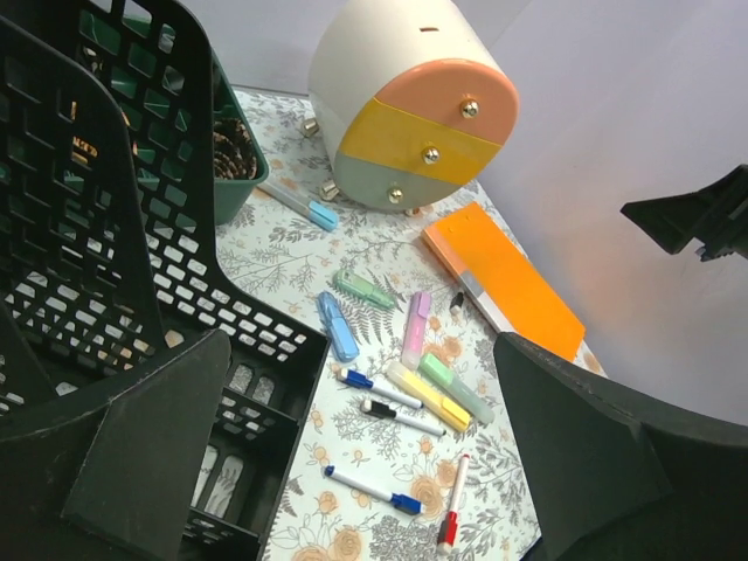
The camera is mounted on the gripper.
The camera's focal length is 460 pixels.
how far do the fingers have to go forward to get to the white marker seen at (372, 408)
Round it.
I'd say 13 cm.
